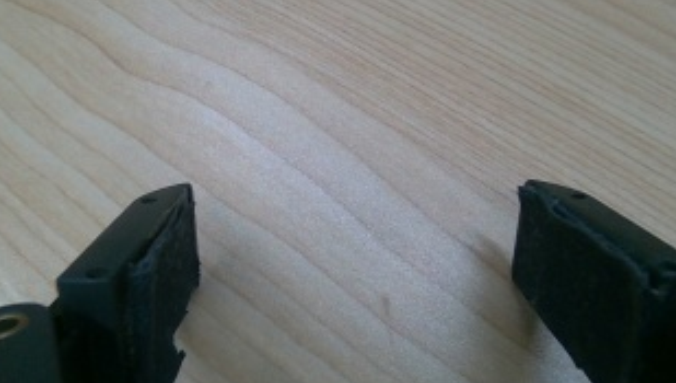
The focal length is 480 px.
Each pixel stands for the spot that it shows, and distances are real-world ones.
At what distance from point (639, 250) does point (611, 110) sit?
82 millimetres

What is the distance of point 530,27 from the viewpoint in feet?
0.489

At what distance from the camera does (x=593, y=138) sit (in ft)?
0.425

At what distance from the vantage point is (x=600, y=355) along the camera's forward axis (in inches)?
2.81

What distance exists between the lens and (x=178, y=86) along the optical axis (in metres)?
0.130

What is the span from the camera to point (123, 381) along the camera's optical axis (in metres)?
0.060

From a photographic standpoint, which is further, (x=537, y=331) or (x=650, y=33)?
(x=650, y=33)

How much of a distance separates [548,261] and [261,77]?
8.8cm

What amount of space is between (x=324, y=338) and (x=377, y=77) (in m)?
0.074

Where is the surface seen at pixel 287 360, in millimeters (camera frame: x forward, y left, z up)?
(98, 11, -35)

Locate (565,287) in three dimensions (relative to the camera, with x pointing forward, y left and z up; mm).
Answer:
(79, -37, -16)

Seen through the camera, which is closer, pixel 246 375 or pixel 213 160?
pixel 246 375

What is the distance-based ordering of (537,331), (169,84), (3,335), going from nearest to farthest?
1. (3,335)
2. (537,331)
3. (169,84)

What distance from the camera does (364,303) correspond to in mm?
105

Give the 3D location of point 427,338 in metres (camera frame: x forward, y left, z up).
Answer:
(0.102, -0.019, -0.031)

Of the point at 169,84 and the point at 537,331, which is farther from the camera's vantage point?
the point at 169,84

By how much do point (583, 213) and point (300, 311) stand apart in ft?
0.190

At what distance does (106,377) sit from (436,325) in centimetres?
6.7

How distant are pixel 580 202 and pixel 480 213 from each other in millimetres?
35

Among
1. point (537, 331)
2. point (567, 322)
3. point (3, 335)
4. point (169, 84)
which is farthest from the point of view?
point (169, 84)

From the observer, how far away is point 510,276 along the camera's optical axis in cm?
11.0

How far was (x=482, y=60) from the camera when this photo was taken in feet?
0.463

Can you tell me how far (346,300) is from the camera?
0.343ft
